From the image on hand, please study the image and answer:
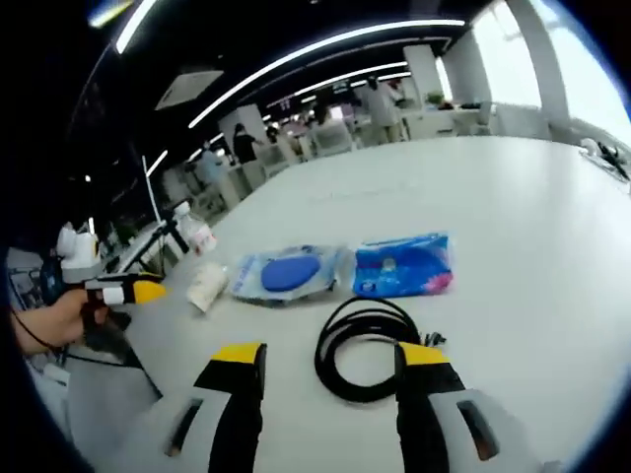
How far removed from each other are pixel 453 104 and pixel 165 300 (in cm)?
395.3

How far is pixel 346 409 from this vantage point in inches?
5.77

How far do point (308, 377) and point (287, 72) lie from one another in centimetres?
521.9

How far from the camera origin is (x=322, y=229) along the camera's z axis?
0.43 meters

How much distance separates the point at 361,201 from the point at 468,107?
3.40 meters

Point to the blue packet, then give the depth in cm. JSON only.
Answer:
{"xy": [402, 265], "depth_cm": 25.9}

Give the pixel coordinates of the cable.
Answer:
[367, 332]

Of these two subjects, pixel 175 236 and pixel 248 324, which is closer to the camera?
pixel 248 324

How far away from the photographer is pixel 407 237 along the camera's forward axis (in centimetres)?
31.6

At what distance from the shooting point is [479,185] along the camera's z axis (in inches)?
14.45

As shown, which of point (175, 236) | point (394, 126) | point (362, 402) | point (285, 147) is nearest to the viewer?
point (362, 402)

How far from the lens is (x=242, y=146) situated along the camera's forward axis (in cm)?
300.8

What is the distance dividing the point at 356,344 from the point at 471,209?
0.31 metres

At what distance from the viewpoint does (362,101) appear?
2309mm

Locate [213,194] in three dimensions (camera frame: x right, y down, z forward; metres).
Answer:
(-2.405, -1.104, 3.939)

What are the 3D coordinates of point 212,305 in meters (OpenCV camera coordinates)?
(-0.212, 0.113, 0.340)

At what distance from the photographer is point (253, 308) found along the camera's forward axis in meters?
0.30

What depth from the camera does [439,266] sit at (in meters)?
0.23

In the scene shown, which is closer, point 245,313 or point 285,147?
point 245,313
